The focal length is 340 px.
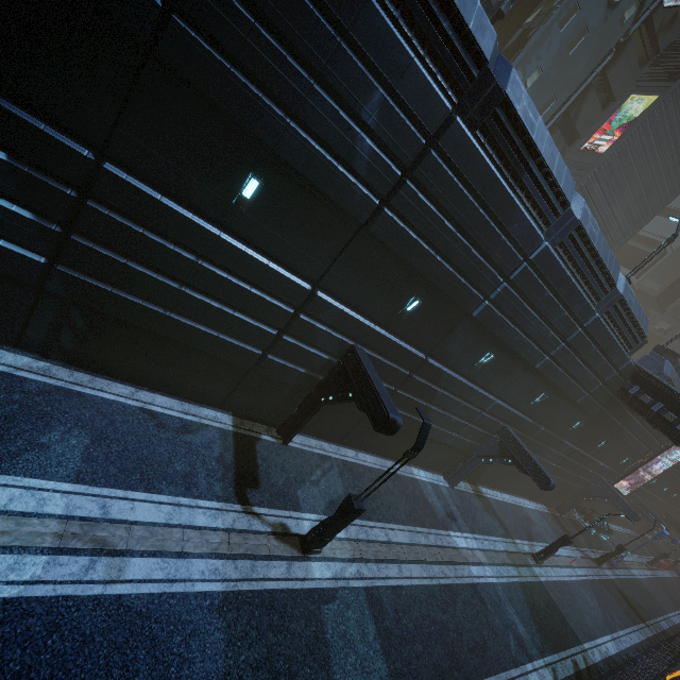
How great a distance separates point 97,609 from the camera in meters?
6.53

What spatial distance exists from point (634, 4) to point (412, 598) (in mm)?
33400

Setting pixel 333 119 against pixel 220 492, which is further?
pixel 220 492

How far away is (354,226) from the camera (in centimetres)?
998

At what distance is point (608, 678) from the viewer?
13688 mm

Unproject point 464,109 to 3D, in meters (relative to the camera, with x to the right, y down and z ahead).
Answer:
(3.36, -6.19, 9.15)

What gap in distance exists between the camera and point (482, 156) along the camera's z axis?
9.60 metres

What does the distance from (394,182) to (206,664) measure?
39.4ft

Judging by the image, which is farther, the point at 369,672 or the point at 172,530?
the point at 369,672

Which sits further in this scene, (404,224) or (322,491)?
(322,491)

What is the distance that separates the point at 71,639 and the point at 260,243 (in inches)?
357

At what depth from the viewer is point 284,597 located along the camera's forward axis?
9016mm

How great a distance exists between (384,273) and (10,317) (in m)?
10.4

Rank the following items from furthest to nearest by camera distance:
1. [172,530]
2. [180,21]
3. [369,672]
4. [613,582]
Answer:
[613,582] → [369,672] → [172,530] → [180,21]

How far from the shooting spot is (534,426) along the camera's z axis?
2027 cm

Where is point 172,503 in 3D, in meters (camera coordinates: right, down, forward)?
(-4.41, 4.30, 8.97)

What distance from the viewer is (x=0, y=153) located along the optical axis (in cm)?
681

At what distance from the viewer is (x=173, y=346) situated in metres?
10.6

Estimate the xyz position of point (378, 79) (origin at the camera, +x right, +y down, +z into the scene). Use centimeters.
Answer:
(91, -614, 800)

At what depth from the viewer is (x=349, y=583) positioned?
1065 centimetres

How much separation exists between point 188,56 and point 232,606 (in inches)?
472

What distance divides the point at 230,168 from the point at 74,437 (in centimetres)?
776

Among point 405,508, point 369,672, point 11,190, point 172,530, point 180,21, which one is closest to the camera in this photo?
point 180,21
